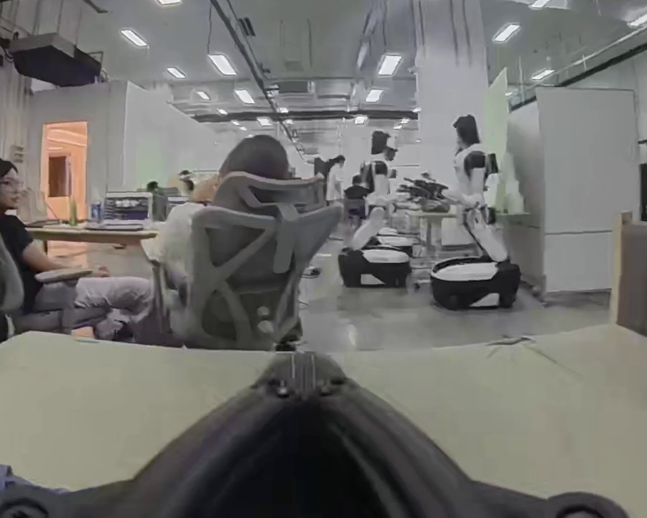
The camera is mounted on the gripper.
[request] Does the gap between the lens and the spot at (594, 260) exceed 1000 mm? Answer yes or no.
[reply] Yes
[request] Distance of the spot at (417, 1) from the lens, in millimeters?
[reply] Roughly 5533 mm
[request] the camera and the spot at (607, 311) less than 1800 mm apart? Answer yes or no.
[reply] No
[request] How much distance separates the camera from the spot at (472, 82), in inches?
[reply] Roughly 222.2 in
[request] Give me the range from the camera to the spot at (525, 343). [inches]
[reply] Roughly 45.9 in
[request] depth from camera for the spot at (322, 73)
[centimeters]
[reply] Roughly 814.9 cm
